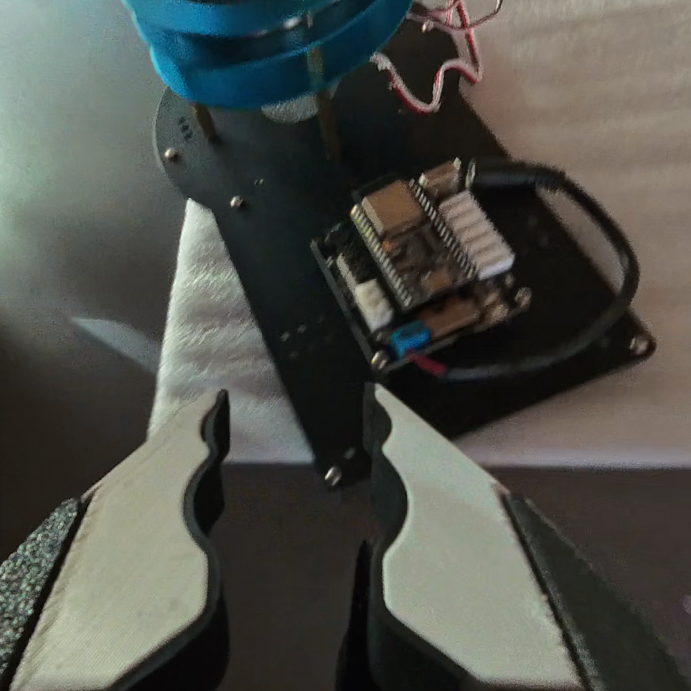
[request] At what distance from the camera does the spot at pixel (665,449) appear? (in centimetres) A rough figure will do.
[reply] 19
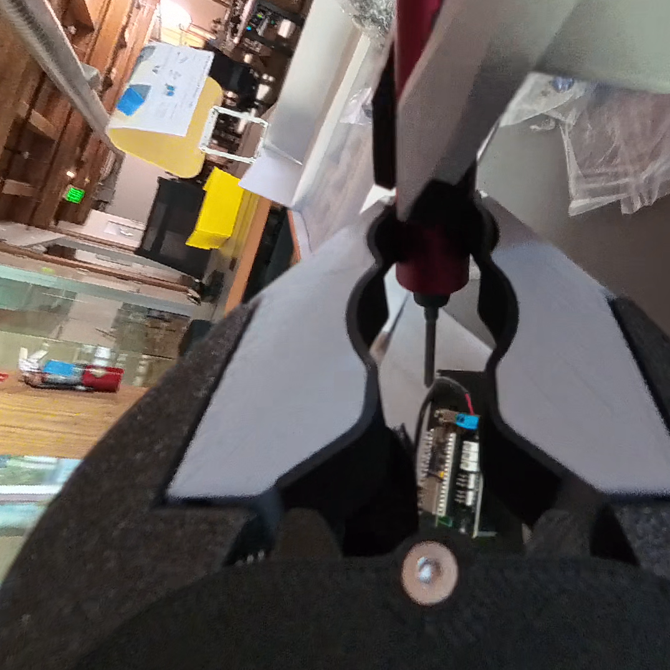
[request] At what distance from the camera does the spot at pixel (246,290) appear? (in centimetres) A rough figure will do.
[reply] 149
